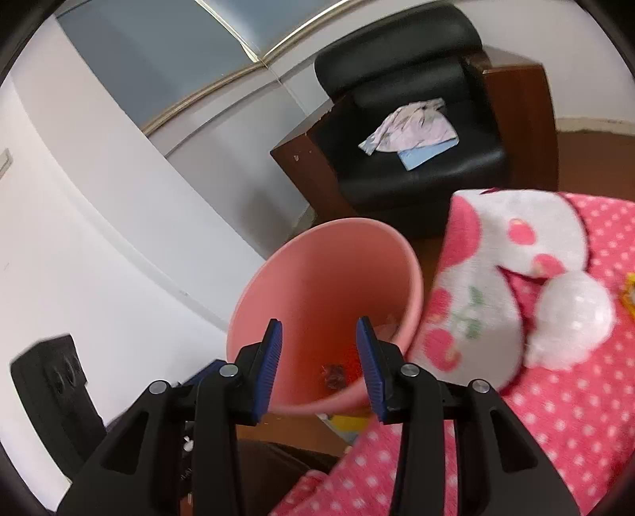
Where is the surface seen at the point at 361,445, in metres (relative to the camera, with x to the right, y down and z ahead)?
(0.031, 0.133, 0.138)

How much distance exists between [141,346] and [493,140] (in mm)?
1276

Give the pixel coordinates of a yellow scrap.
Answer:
(630, 292)

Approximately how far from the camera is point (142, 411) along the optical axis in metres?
0.050

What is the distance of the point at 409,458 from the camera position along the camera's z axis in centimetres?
4.1

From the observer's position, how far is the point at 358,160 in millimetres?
772

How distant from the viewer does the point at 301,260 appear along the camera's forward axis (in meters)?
0.330

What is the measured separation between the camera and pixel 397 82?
79.5 cm

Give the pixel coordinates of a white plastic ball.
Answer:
(571,318)

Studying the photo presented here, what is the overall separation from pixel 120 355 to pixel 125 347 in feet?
0.126

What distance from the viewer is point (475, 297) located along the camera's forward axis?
0.547 ft

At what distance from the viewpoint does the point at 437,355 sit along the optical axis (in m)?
0.156

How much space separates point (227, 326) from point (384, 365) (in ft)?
3.021

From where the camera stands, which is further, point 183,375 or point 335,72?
point 335,72

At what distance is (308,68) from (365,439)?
1.573 metres

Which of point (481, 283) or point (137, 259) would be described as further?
point (137, 259)

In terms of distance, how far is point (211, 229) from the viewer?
0.781m

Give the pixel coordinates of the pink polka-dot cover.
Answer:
(555,416)

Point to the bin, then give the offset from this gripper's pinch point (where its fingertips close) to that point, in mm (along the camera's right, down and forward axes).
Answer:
(317, 278), offset (-2, -12, 211)

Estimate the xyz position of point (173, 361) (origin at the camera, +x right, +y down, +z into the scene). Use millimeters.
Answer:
(-552, 379, 753)

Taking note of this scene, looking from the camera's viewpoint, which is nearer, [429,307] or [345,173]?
[429,307]
